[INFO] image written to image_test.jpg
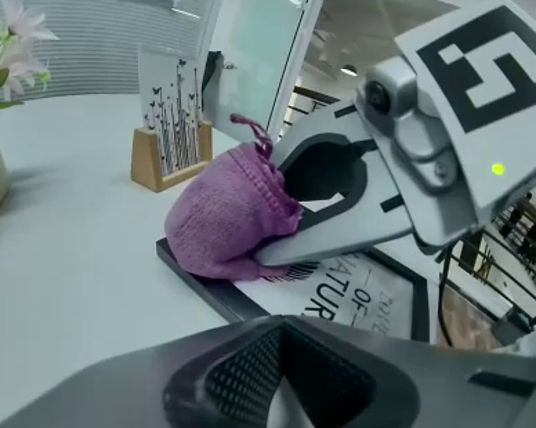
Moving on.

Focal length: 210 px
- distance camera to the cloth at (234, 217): 5 inches
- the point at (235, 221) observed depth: 5 inches
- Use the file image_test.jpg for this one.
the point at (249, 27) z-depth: 77 inches
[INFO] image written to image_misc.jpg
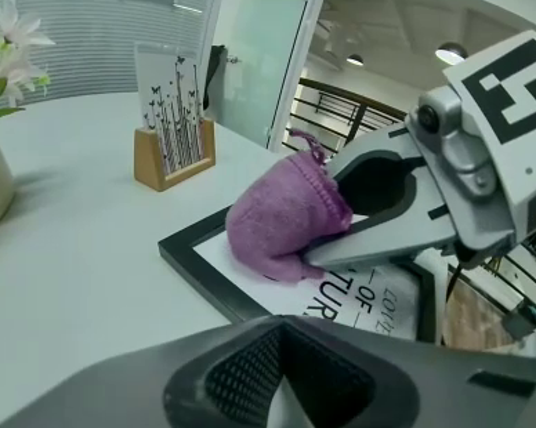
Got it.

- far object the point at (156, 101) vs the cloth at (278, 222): The point at (156, 101)
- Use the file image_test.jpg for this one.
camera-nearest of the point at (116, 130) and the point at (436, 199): The point at (436, 199)
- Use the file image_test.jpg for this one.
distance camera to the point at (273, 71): 78 inches
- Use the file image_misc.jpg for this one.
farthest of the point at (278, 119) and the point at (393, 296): The point at (278, 119)
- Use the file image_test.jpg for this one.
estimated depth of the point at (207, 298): 5 inches
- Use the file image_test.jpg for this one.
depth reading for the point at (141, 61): 6 inches
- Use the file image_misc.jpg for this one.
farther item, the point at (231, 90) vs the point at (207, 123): The point at (231, 90)
